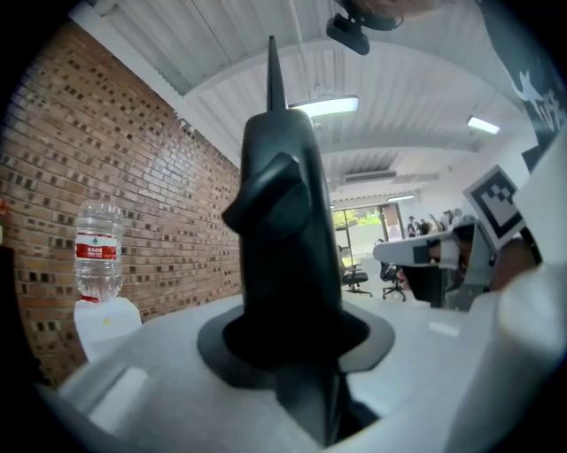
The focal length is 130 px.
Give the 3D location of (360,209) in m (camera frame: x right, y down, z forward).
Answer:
(2.318, -0.472, 3.840)

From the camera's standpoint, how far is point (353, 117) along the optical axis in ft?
4.399

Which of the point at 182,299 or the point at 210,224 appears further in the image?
the point at 210,224

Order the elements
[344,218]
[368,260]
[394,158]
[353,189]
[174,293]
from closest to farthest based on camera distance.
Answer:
[174,293]
[394,158]
[368,260]
[353,189]
[344,218]

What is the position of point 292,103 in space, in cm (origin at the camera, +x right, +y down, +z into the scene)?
(7.8, -135.3, 118.0)

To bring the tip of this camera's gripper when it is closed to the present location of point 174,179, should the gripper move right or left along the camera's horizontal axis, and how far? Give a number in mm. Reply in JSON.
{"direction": "left", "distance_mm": 845}

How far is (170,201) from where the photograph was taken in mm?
772

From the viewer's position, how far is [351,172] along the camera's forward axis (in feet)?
8.636

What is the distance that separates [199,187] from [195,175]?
0.110 meters

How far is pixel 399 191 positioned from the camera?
3.378 metres

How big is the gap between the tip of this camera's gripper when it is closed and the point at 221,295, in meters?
1.354

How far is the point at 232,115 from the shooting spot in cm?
124.4

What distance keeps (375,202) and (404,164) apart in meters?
1.636

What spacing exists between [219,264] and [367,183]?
3.050m

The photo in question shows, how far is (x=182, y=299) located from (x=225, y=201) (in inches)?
40.94

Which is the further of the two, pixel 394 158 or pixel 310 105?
pixel 394 158

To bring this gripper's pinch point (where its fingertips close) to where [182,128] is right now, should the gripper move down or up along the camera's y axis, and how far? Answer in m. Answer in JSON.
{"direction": "up", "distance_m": 0.885}

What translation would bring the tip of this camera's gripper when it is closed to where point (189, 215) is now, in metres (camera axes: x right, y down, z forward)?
(-0.780, -0.125, 0.821)

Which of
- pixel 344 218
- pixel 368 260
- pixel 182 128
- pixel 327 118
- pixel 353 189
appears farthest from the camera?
pixel 344 218

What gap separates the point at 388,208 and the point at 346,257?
215.3 cm

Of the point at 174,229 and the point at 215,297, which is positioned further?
the point at 215,297

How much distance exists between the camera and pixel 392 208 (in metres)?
3.722

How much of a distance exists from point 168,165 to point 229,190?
30.56 inches

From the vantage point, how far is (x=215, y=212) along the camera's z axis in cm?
123.5

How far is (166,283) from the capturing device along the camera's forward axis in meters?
0.664

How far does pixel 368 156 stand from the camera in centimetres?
207.9

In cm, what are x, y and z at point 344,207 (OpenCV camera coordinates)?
(181.1, -52.5, 393.0)
